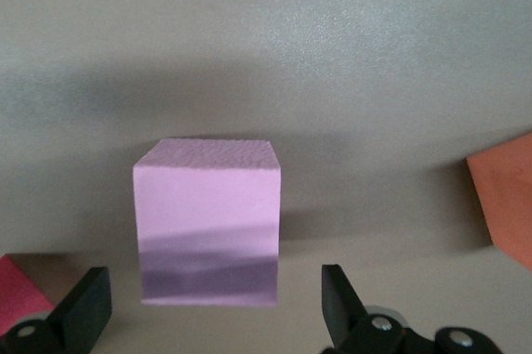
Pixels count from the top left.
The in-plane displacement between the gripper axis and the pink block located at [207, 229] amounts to 0.003 m left and 0.024 m up.
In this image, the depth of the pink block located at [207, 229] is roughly 0.147 m.
